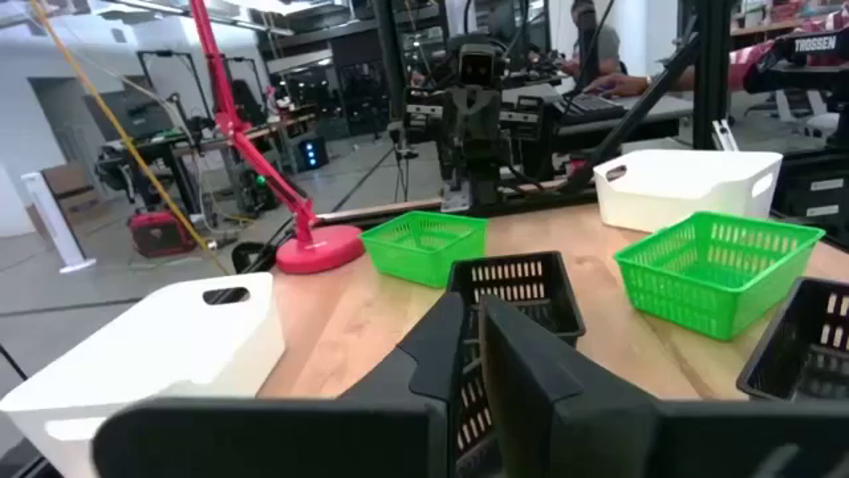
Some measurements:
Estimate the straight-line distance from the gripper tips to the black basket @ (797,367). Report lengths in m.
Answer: 0.332
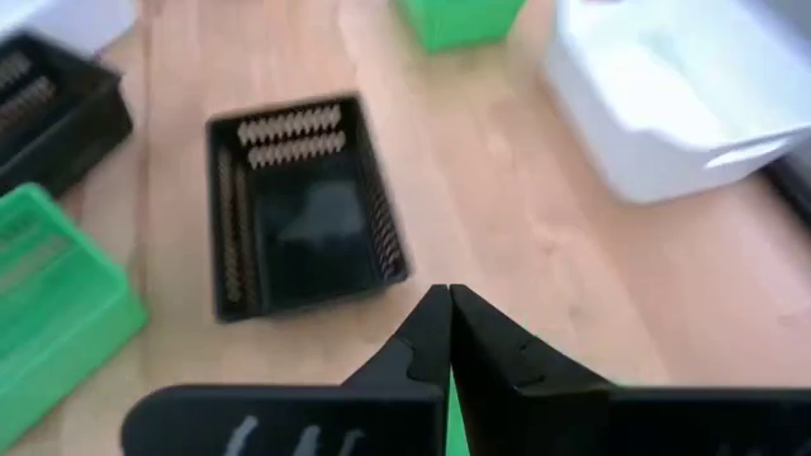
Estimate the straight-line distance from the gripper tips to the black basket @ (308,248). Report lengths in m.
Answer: 0.199
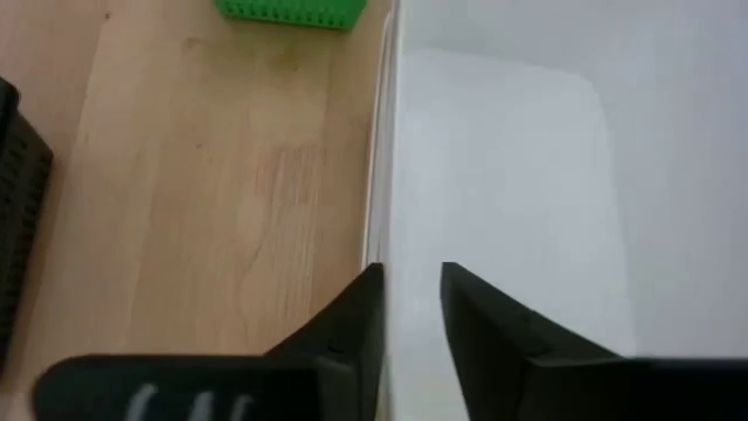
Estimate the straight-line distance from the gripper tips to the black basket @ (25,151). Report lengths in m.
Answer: 0.185
